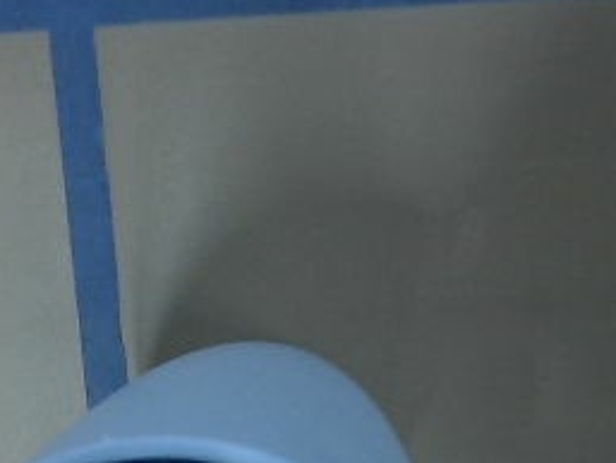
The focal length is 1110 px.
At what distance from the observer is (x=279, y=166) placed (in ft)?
0.754

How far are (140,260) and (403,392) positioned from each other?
6.3 centimetres

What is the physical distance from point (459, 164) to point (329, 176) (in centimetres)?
2.6

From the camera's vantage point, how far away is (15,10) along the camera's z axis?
228 mm

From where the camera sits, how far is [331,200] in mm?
230

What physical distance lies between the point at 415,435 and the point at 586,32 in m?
0.089

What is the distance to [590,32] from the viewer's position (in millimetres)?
223

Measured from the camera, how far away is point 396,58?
0.225 metres

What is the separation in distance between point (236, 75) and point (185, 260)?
0.129ft

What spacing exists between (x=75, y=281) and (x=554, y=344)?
0.334 ft

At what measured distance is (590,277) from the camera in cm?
22.9

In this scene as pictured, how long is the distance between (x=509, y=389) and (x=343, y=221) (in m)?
0.050

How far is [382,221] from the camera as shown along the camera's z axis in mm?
230

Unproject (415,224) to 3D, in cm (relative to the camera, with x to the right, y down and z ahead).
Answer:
(2.2, -0.1, 23.0)

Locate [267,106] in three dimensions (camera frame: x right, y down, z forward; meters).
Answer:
(-0.008, -0.025, 0.228)

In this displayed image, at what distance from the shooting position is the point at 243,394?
17.1 centimetres

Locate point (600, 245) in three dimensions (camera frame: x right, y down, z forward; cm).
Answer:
(6.0, 0.3, 22.8)

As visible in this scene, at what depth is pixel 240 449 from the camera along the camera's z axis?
0.142m
